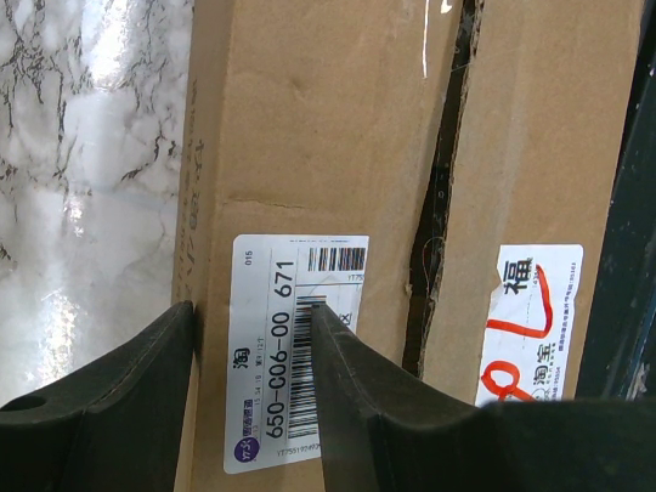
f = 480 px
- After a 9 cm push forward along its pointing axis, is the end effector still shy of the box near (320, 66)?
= no
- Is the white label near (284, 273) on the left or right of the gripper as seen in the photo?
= right
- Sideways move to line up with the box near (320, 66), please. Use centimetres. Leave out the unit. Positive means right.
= 2.0
